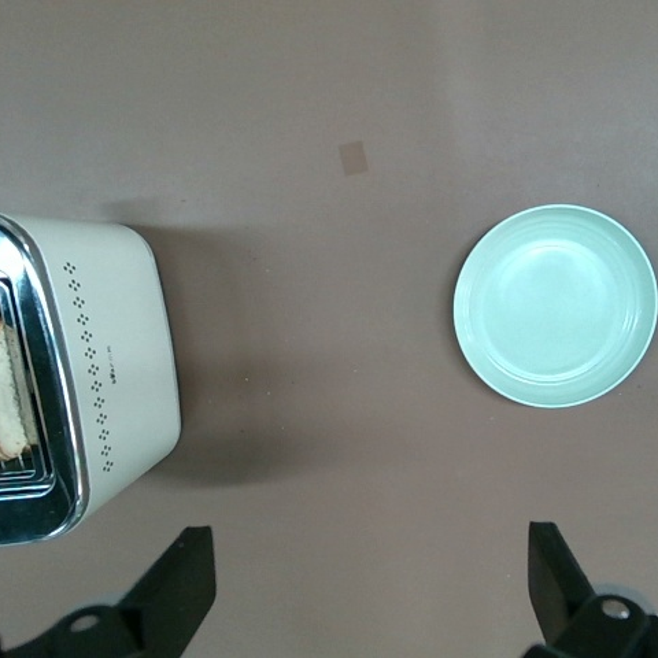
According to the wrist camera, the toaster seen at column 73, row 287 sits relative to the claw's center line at 3.0 inches up.
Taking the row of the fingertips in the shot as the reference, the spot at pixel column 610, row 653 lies below it.
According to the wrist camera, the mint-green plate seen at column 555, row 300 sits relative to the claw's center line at 2.5 inches up.
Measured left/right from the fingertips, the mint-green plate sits 6.2 inches to the right.
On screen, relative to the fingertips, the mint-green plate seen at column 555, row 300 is higher.
